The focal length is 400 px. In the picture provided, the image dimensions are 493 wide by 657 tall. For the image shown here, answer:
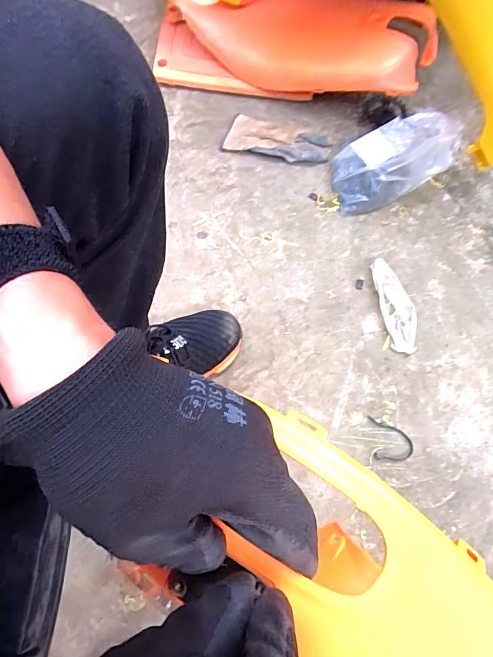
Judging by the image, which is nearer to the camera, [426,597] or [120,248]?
[426,597]

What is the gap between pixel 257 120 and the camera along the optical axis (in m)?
0.789

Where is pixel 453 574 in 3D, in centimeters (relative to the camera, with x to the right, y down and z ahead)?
(9.3, 11.1, 18.0)

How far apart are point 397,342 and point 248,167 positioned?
426 mm

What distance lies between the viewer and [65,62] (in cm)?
20.0

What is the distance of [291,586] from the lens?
0.612 feet

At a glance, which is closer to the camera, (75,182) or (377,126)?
(75,182)

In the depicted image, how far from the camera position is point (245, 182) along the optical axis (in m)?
0.754

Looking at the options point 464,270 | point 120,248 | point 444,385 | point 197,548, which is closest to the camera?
point 197,548

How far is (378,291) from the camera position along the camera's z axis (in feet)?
2.204

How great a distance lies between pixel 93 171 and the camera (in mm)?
231

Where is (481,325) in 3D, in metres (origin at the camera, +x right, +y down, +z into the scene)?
(0.385, -0.005, 0.657)

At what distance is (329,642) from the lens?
0.591 feet

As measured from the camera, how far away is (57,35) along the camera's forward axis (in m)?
0.197

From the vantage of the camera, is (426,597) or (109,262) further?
(109,262)

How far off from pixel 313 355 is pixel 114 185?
45.2 centimetres

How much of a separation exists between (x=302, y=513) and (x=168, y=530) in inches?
2.20

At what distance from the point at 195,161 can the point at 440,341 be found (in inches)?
21.61

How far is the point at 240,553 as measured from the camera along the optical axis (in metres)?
0.193

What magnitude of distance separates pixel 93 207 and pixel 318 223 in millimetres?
541

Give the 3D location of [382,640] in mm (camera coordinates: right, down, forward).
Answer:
(60, 137, 176)

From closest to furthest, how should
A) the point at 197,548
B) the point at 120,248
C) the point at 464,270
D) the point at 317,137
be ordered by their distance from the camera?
the point at 197,548, the point at 120,248, the point at 464,270, the point at 317,137

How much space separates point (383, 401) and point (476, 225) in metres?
0.387
